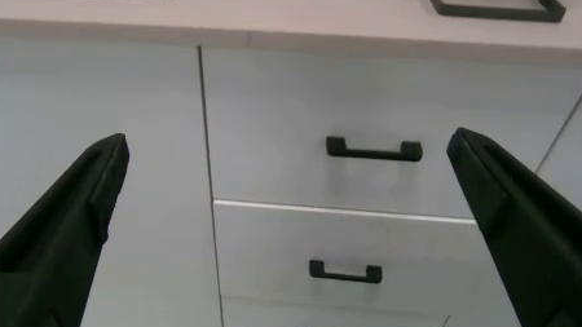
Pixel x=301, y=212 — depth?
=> 53.8cm.
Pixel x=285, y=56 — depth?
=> 40.0cm.
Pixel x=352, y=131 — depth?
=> 45.7cm.
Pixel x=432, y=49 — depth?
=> 38.6cm.
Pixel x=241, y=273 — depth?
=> 62.8cm.
